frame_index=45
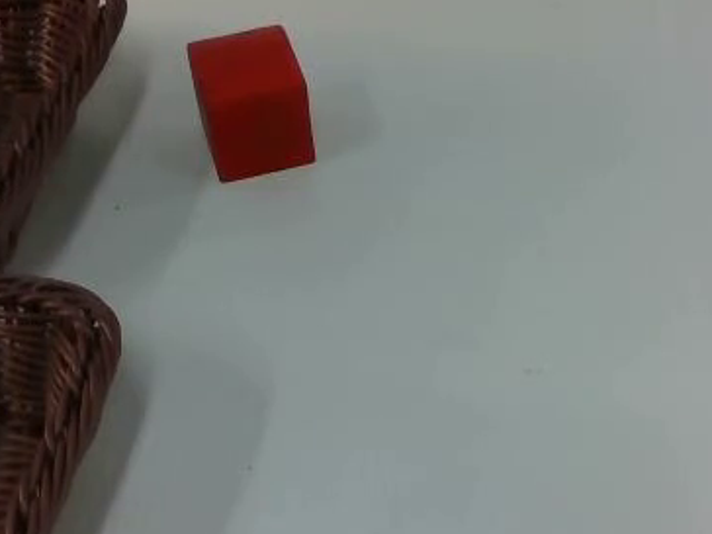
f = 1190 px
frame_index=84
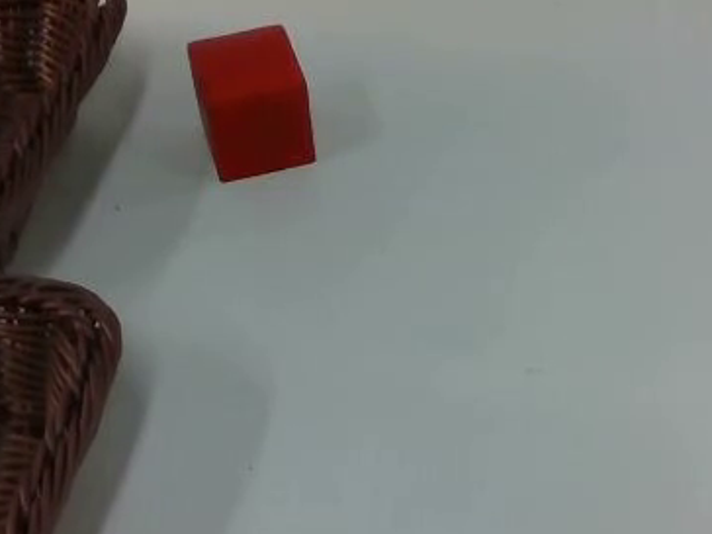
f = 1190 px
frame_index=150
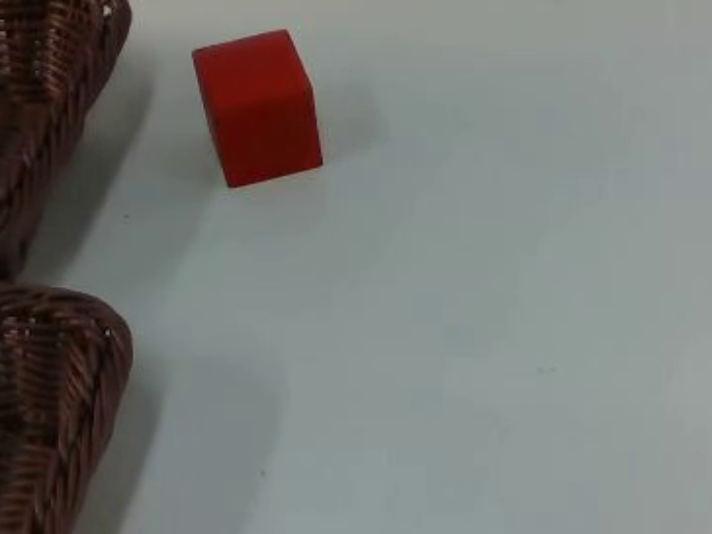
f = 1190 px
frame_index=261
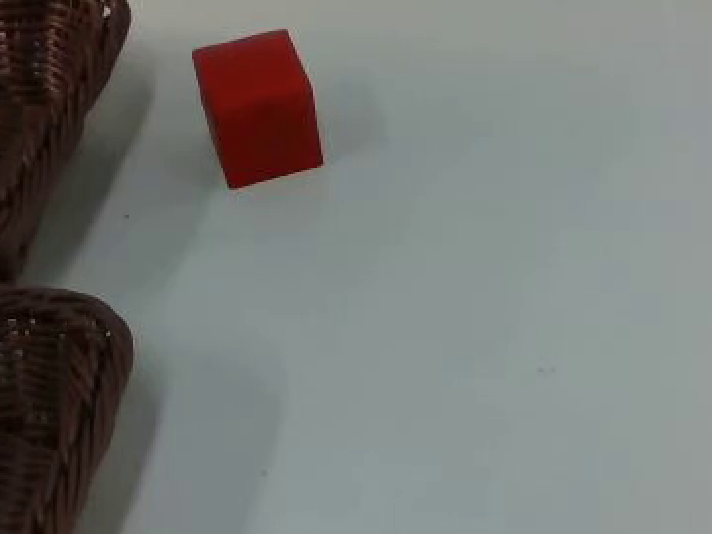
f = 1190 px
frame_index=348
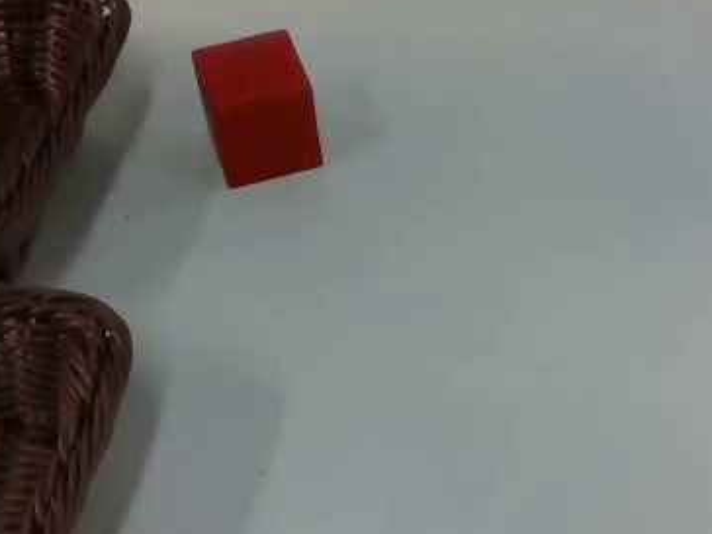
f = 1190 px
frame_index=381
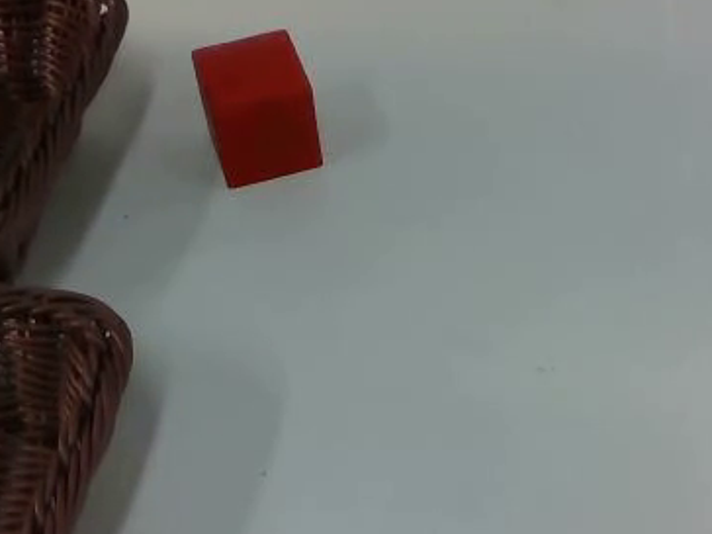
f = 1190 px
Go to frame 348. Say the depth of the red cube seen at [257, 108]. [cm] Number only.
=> 55.2
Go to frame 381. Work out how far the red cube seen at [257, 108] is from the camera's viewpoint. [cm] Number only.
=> 55.2
